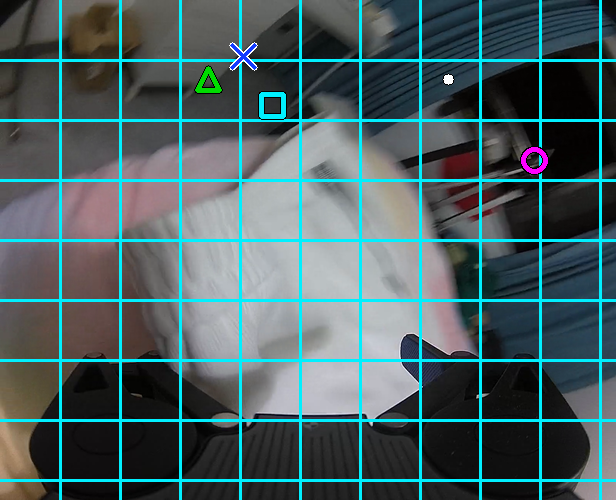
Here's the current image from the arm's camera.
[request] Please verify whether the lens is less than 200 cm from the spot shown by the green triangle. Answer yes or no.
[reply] yes
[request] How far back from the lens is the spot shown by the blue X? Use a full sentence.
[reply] The distance between the camera and the spot shown by the blue X comes out to 149.6 cm.
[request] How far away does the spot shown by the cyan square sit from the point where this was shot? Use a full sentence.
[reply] The distance from the camera to the spot shown by the cyan square is 163.1 cm.
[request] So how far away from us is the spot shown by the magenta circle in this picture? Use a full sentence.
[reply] The picture puts the spot shown by the magenta circle at a depth of 91.3 cm.
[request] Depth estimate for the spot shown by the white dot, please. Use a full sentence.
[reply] In this image, the depth of the spot shown by the white dot is roughly 133.9 cm.
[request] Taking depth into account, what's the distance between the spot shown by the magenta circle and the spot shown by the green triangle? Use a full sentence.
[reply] Measured point to point, the spot shown by the magenta circle and the spot shown by the green triangle are 148.6 cm apart.
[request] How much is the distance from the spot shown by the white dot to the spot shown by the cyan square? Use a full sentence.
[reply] The distance from the spot shown by the white dot to the spot shown by the cyan square is 114.2 cm.
